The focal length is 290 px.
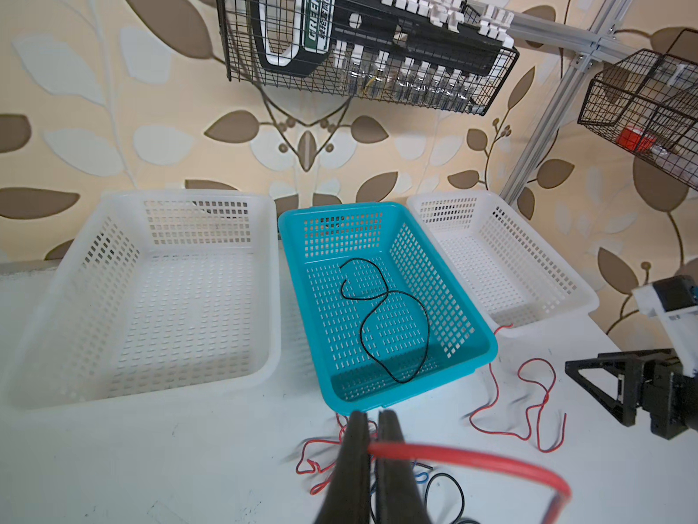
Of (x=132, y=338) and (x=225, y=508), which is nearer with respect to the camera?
(x=225, y=508)

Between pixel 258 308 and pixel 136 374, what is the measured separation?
0.175 metres

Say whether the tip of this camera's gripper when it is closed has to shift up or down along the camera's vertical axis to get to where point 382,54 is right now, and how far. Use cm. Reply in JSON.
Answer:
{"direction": "up", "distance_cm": 27.8}

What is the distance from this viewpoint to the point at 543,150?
0.727 meters

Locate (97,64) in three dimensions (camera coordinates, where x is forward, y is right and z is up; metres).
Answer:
(0.403, -0.321, 0.237)

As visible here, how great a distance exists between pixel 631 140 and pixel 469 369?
17.98 inches

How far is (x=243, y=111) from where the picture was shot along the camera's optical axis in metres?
0.490

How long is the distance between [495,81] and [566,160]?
0.441 metres

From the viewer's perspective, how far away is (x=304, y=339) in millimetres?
493

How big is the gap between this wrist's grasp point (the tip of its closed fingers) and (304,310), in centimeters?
31.7

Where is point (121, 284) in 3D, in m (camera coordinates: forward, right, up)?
(0.493, -0.355, -0.034)

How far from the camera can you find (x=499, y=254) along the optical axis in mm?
679

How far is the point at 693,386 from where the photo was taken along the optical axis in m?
0.258

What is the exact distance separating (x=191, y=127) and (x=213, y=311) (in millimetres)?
277

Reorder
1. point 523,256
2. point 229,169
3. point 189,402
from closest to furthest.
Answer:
point 189,402
point 229,169
point 523,256

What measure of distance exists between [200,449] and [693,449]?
30.05 inches

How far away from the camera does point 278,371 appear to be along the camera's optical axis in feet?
1.482

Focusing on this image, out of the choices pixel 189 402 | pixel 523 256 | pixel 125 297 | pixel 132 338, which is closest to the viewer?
pixel 189 402

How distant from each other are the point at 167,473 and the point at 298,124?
50.5 cm

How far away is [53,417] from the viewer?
298mm

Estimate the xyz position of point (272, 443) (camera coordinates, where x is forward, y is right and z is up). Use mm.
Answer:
(389, -97, -221)

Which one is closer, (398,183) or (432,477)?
(432,477)

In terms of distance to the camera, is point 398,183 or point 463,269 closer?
point 463,269

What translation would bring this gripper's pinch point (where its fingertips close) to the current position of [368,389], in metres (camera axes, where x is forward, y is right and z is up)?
(0.351, 0.023, -0.132)

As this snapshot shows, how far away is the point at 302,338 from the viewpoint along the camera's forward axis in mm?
492

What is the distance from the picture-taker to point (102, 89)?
0.422 meters

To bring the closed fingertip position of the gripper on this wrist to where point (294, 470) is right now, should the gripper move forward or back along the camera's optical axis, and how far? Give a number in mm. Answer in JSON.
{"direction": "forward", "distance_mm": 278}
